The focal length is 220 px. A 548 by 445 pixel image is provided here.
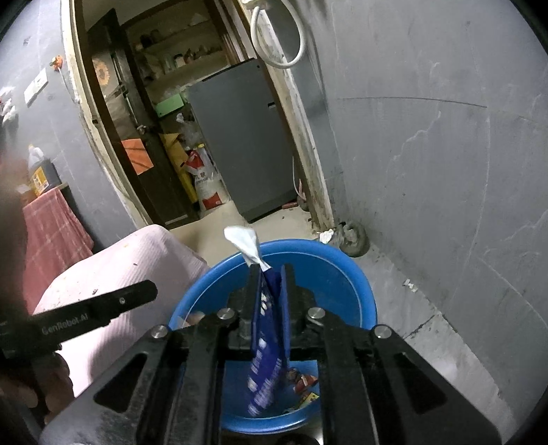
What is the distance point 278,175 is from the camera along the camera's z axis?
1.166 m

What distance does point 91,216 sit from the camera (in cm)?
63.8

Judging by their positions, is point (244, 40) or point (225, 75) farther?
point (244, 40)

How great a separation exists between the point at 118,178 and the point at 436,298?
114.9cm

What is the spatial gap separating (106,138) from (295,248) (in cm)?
79.4

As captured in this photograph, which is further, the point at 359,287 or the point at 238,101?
the point at 238,101

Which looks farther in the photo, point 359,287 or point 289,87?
point 289,87

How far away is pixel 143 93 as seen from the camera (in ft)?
3.823

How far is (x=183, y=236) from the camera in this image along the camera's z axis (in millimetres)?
1467

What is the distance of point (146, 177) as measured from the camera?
1363mm

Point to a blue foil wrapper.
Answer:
(268, 346)

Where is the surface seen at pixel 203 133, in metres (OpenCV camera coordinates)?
(-0.347, -0.438, 0.953)

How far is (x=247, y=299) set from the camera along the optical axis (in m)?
0.088

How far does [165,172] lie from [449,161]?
1.564 m

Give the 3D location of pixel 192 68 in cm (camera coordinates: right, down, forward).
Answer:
(-71.6, -136.7, 144.8)

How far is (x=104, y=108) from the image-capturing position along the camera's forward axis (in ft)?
1.854

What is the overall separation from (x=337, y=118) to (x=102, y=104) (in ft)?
2.999

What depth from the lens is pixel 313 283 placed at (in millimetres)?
317
